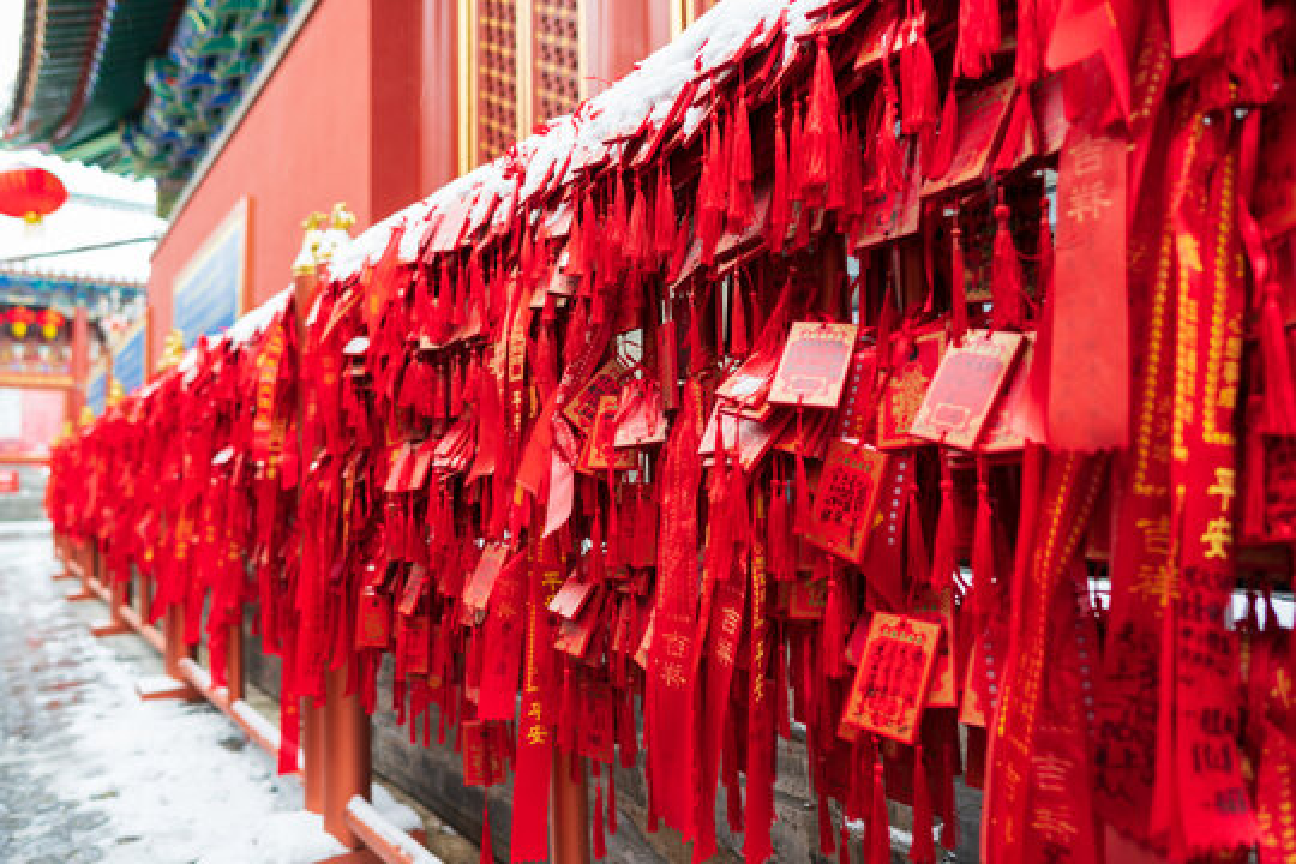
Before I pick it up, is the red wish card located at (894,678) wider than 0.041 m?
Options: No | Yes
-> Yes
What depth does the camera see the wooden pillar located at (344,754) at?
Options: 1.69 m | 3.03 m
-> 1.69 m
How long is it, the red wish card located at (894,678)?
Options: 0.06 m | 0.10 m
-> 0.10 m
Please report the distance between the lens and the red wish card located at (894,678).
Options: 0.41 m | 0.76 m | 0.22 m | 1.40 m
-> 0.76 m
